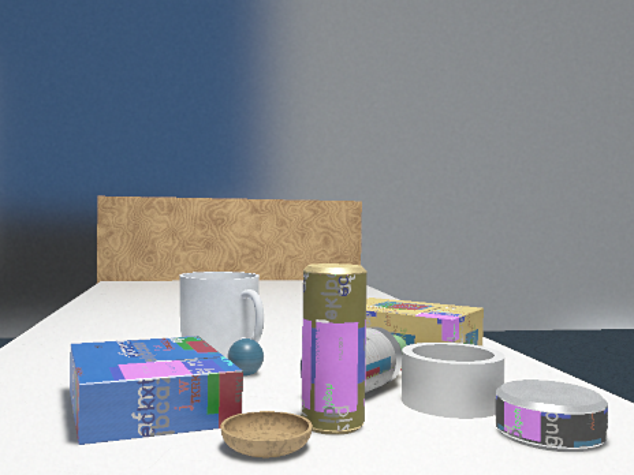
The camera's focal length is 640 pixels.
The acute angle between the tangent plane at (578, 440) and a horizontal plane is 90 deg.
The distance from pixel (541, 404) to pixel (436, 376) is 10.0 cm.
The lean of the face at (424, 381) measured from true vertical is 0 deg.
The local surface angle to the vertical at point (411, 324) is 0 deg.
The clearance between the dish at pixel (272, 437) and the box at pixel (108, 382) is 1.6 cm.
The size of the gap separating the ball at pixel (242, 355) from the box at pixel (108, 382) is 3.2 cm.
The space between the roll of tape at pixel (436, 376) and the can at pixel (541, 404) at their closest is 1.4 cm.
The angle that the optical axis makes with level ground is 2 deg.
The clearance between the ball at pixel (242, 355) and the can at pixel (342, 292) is 13.8 cm.
